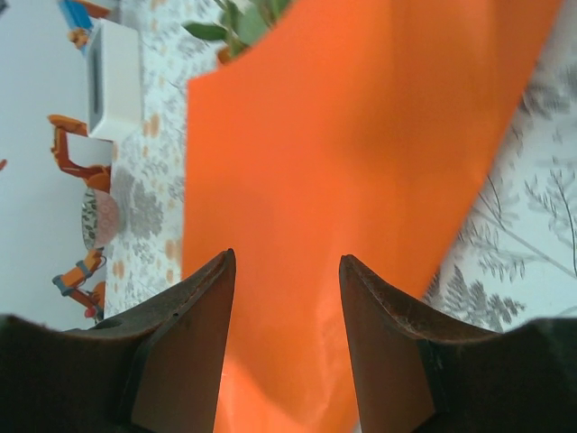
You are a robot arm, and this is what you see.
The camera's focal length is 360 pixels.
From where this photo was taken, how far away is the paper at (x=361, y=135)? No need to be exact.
About 200 mm from the camera.

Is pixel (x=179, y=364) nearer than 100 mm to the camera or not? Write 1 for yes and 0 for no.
1

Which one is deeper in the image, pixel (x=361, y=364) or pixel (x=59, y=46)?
My answer is pixel (x=59, y=46).

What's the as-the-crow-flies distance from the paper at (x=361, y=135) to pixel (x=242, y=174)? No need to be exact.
~112 mm

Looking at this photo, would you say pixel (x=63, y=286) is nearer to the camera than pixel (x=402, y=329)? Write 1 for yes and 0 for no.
0

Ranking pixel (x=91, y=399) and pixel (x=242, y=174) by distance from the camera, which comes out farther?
Pixel (x=242, y=174) is further.

